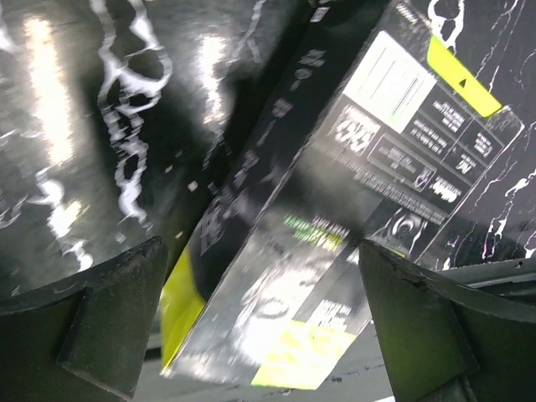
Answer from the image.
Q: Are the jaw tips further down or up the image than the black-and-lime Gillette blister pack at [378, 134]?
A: down
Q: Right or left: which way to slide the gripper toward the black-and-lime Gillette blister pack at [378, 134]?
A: right
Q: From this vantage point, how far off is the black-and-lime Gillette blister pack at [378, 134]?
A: 126 millimetres
